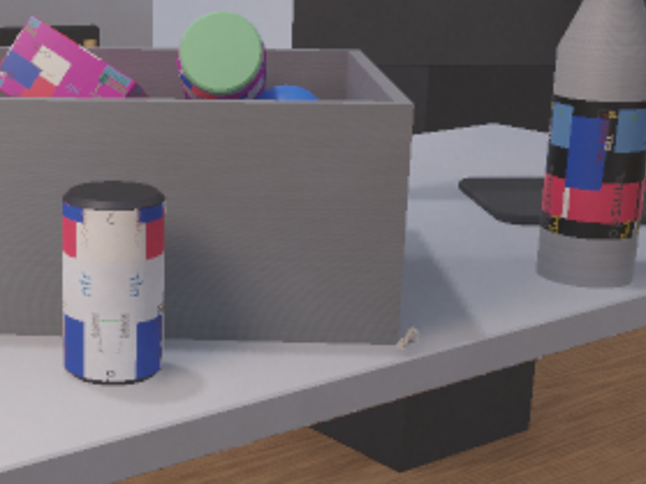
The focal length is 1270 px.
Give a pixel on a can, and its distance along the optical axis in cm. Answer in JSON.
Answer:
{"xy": [112, 281], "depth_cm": 78.7}

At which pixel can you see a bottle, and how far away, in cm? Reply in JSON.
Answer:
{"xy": [600, 119], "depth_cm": 104.0}

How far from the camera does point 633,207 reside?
3.503 feet

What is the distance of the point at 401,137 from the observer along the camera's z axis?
34.54 inches

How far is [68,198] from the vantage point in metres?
0.79

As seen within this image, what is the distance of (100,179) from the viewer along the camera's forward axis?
2.838 feet

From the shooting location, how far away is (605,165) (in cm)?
104.9

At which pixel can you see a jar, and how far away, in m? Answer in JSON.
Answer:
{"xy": [223, 59], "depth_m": 0.958}

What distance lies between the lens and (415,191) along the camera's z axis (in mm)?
1387

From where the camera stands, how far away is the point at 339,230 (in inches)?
35.06

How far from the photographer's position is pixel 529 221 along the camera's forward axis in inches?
49.64

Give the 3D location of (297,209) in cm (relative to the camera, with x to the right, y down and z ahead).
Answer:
(-1.9, -2.2, 88.4)
